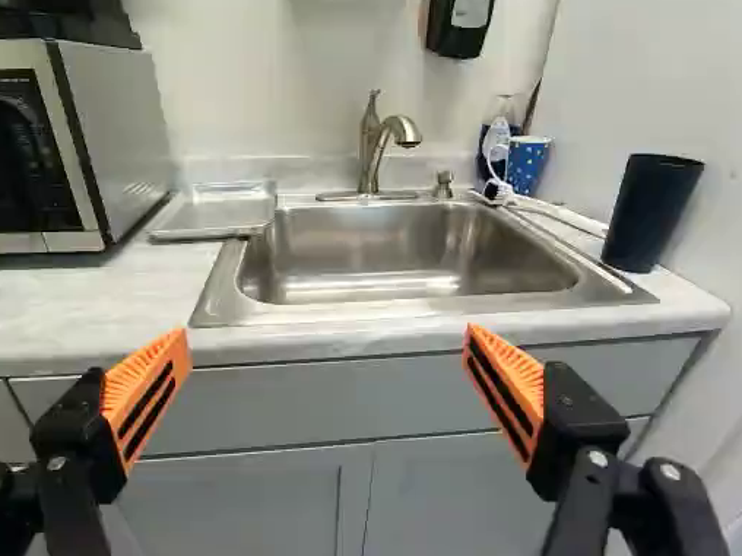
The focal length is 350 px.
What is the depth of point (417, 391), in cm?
46.7
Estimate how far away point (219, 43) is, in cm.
79.1
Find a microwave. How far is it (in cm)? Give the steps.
Pixel: (51, 127)
Endpoints: (5, 39), (12, 252)
Size in the image = √((12 − 5)² + (252 − 39)²) = 213 px
Real size ≈ 29.9 cm
Depth = focal length × real size ÷ size in the image = 350 × 29.9 ÷ 213 = 49.1 cm
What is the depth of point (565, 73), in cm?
75.3
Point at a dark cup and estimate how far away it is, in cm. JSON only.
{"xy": [658, 183], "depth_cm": 47.7}
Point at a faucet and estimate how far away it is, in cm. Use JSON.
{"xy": [379, 130], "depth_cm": 72.7}
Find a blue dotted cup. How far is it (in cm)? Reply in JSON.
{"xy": [529, 153], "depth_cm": 78.8}
